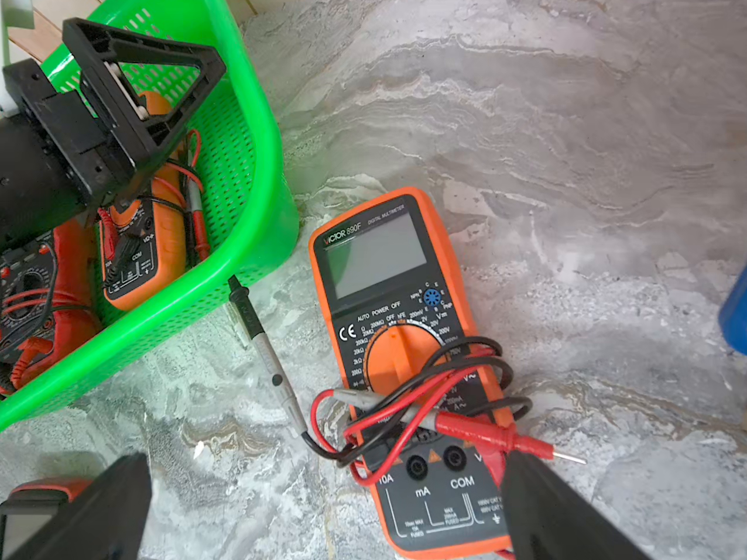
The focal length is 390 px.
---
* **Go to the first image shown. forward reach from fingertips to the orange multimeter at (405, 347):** 10.1 cm.
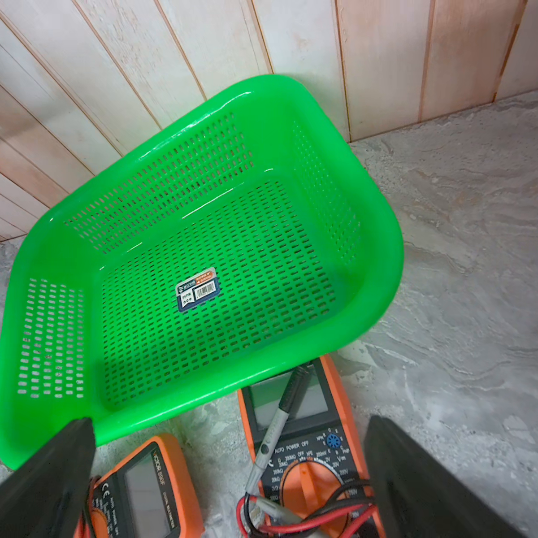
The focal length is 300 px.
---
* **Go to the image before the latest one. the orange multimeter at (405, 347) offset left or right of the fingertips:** 3.8 cm right.
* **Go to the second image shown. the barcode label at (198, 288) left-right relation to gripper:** Left.
